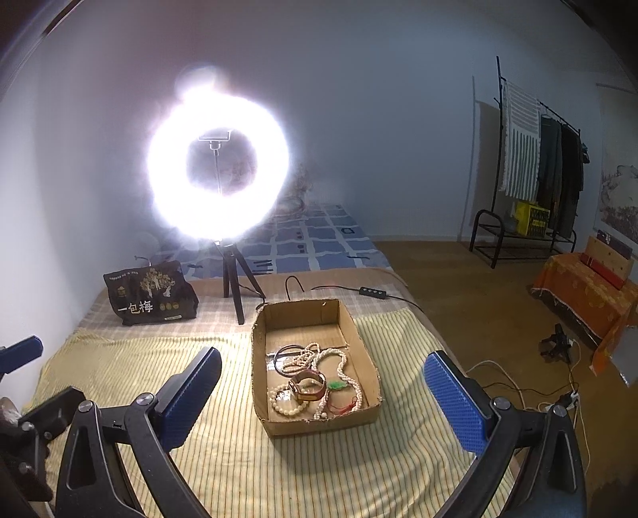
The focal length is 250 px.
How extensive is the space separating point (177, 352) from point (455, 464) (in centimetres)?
54.2

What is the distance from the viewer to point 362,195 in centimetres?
177.0

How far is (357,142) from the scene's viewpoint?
1.56 meters

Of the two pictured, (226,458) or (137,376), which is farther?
(137,376)

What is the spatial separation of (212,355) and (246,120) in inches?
17.09

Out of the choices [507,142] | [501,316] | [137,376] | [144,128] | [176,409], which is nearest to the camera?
[176,409]

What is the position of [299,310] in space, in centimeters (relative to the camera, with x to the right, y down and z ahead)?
(-4.5, 6.9, 50.4)

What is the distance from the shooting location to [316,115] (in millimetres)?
1439

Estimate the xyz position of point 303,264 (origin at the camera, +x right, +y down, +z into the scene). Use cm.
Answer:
(-6.1, -4.0, 83.4)

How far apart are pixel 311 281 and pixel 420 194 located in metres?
1.54

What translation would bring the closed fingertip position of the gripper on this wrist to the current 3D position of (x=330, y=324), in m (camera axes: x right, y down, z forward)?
(0.019, 0.066, 0.391)

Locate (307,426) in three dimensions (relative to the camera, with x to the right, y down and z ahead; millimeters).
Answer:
(-18, 197, 278)

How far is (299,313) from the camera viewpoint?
50.6 cm

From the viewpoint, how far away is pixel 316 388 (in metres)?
0.38

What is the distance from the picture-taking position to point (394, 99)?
140.4cm

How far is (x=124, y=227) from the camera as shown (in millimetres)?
737

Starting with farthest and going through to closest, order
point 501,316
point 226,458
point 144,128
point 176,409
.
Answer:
point 501,316, point 144,128, point 226,458, point 176,409

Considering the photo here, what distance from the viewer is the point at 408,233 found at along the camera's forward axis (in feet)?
6.43

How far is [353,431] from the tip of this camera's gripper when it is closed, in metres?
0.26

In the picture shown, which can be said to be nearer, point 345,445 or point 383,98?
point 345,445

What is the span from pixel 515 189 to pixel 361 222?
1333 millimetres

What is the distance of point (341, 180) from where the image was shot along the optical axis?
1.70 meters

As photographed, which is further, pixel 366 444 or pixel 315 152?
pixel 315 152

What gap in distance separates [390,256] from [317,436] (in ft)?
5.05

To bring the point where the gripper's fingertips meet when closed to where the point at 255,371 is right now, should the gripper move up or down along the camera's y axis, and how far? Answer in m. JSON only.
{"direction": "down", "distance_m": 0.109}

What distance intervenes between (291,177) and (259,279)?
0.68 metres

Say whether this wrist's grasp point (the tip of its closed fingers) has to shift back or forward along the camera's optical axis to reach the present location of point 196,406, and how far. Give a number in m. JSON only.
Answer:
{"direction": "back", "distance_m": 0.048}
